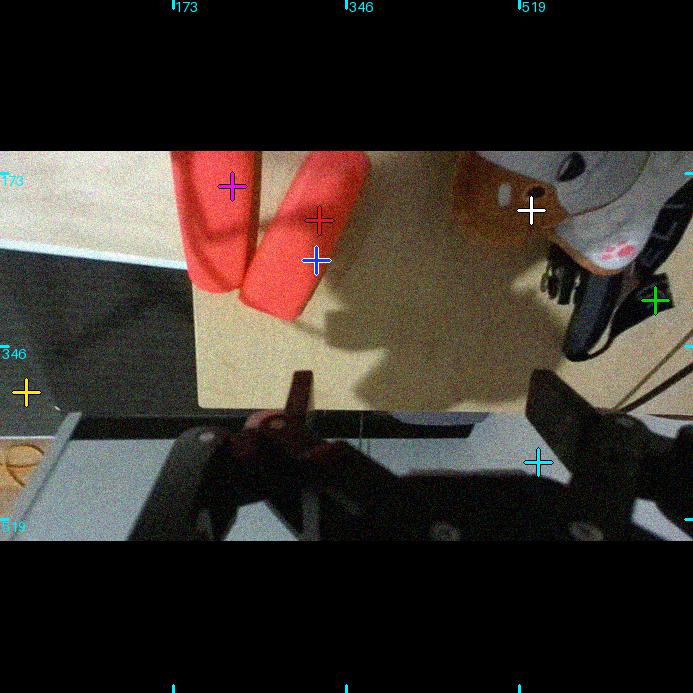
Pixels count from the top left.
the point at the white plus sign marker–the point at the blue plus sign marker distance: 12 centimeters
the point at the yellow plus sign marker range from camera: 117 centimeters
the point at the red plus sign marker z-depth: 23 centimeters
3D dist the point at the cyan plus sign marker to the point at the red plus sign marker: 109 centimeters
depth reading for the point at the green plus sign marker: 30 centimeters
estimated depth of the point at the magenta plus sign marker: 21 centimeters
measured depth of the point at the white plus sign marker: 22 centimeters
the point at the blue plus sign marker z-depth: 24 centimeters
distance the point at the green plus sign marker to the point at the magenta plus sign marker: 31 centimeters
